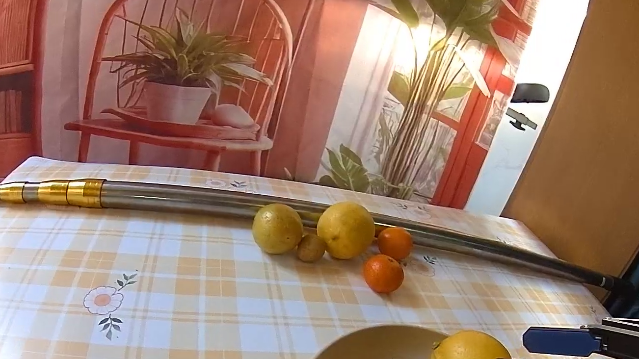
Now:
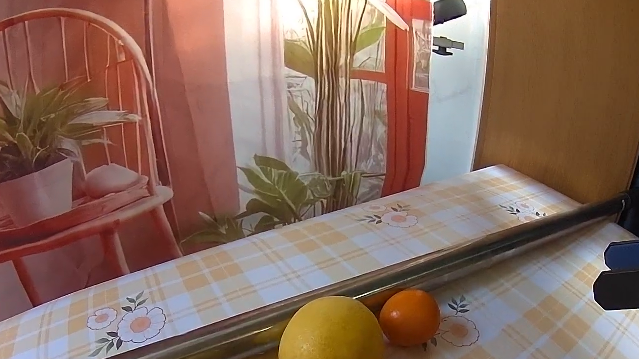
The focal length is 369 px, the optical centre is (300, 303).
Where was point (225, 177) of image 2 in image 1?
[313, 151]
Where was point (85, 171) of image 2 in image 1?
[217, 102]
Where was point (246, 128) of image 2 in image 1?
[342, 122]
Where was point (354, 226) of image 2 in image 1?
[387, 204]
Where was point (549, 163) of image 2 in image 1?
[558, 233]
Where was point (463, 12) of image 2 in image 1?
[545, 100]
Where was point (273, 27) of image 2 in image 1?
[389, 58]
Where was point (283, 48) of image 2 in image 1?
[391, 76]
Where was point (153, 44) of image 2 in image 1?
[302, 36]
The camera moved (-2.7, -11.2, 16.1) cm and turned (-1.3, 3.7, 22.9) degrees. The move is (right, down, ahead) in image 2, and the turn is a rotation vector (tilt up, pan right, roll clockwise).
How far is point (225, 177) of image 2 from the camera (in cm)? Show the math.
In image 1: (313, 151)
Lens distortion: too large to triangulate
Depth by eye ~ 58.0 cm
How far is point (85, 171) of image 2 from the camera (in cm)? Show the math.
In image 1: (217, 102)
Lens distortion: too large to triangulate
Depth by eye ~ 46.5 cm
